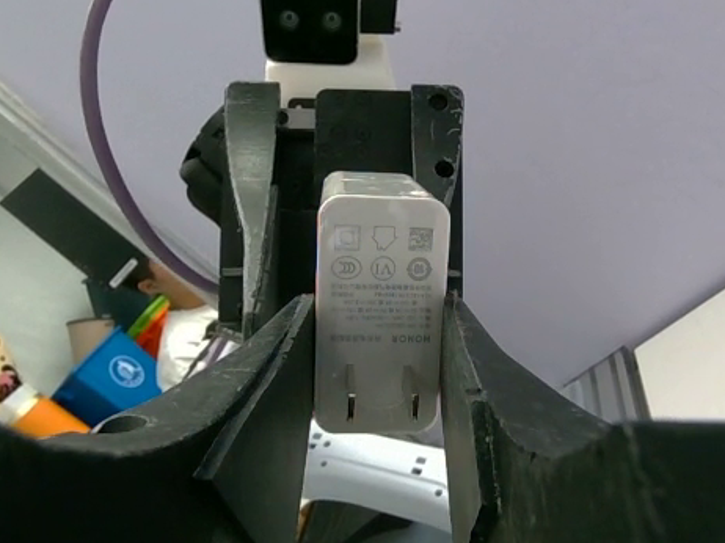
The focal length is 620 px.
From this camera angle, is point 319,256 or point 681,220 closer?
point 319,256

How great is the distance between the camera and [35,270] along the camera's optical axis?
3164mm

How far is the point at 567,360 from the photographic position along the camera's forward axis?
0.760 m

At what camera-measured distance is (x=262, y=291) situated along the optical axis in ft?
0.611

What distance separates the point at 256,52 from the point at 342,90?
0.451m

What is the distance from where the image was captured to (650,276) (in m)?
0.680

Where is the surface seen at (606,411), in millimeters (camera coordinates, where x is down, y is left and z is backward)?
(157, -273, -682)

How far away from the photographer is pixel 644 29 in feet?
1.839

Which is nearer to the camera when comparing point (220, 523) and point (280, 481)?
point (220, 523)

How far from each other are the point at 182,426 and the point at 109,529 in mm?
21

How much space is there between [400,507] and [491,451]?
48.9 cm

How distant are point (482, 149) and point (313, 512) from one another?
0.761 metres

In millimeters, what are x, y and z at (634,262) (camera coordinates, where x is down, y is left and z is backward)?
(-10, -306, -676)

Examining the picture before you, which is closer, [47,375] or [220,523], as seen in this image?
[220,523]

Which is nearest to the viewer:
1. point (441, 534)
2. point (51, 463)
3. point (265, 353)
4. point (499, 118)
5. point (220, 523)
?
point (51, 463)

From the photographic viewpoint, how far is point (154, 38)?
0.680m

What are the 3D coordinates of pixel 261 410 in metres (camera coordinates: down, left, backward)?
(0.020, 0.015, -0.093)

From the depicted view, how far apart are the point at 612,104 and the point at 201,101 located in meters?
0.449

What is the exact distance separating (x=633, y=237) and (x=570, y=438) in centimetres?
65.7

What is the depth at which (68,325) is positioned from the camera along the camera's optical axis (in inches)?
118.85

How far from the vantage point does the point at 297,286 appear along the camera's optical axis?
24.7 cm

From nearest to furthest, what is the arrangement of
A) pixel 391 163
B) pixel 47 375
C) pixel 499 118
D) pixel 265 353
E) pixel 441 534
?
pixel 265 353 < pixel 391 163 < pixel 499 118 < pixel 441 534 < pixel 47 375

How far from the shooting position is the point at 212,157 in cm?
32.6
